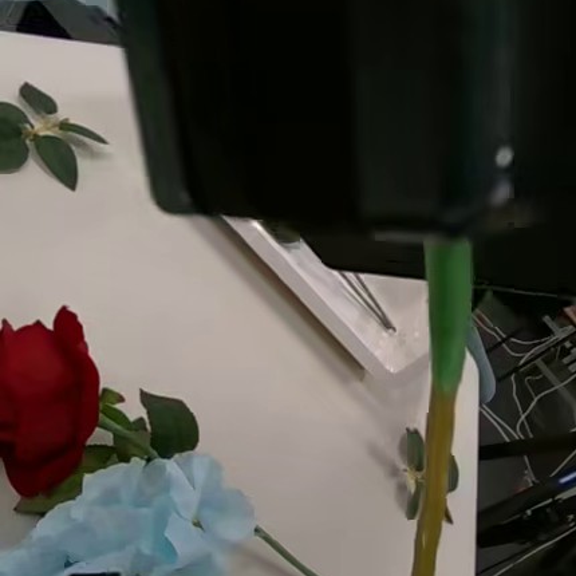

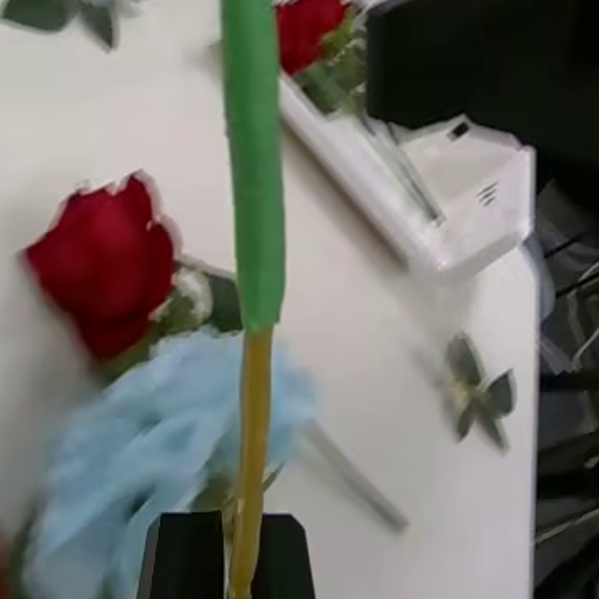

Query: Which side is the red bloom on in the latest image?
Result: Left
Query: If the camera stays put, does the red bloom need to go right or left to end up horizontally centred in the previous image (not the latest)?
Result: Right
